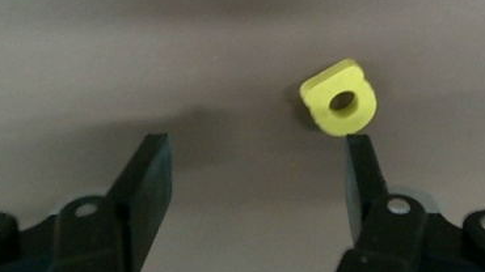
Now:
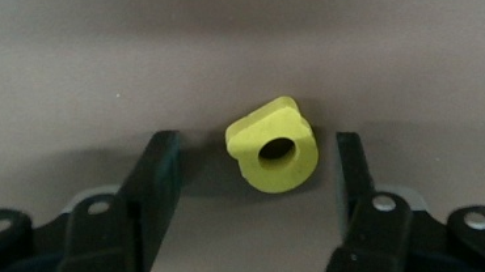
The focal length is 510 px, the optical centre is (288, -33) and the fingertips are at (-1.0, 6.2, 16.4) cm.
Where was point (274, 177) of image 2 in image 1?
[341, 123]
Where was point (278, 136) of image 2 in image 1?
[345, 90]
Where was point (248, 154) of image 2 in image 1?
[320, 104]
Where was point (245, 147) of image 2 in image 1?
[318, 98]
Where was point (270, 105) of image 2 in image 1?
[338, 65]
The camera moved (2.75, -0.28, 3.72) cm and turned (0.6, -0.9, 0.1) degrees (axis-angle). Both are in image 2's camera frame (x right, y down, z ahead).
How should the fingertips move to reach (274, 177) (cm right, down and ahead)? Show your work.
Match in image 1: (341, 123)
Lens distortion: small
Corrected for the turn = (341, 123) rotated by (-0.6, 0.9, -0.1) degrees = (350, 129)
Disparity in x = 350 - 274 = 76 px
Pixels from centre = 350 - 288 = 62 px
Depth = (focal length · move right - pixels from centre · move ahead) / disparity = (510 · 2.75 - 62 · 3.72) / 76 = (1402.5 - 230.64) / 76 = 1171.86 / 76 = 15.4 cm
Right of the camera = (x - centre x) · depth / focal length = (274 - 288) · 15.4 / 510 = -0.4 cm
Down from the camera = (y - centre y) · depth / focal length = (177 - (-33)) · 15.4 / 510 = 6.3 cm
From the fingertips = (right, down, depth) - fingertips = (-0.4, 6.3, 15.4) - (-1.0, 6.2, 16.4) = (0.6, 0.1, -1.0) cm
Between the fingers? yes
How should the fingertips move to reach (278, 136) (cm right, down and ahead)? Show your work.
Match in image 1: (345, 90)
Lens distortion: small
Corrected for the turn = (345, 90) rotated by (-0.6, 0.9, -0.1) degrees = (354, 96)
Disparity in x = 354 - 278 = 76 px
Pixels from centre = 354 - 288 = 66 px
Depth = (focal length · move right - pixels from centre · move ahead) / disparity = (510 · 2.75 - 66 · 3.72) / 76 = (1402.5 - 245.52) / 76 = 1156.98 / 76 = 15.2 cm
Right of the camera = (x - centre x) · depth / focal length = (278 - 288) · 15.2 / 510 = -0.3 cm
Down from the camera = (y - centre y) · depth / focal length = (136 - (-33)) · 15.2 / 510 = 5.0 cm
From the fingertips = (right, down, depth) - fingertips = (-0.3, 5.0, 15.2) - (-1.0, 6.2, 16.4) = (0.7, -1.2, -1.2) cm
Between the fingers? maybe
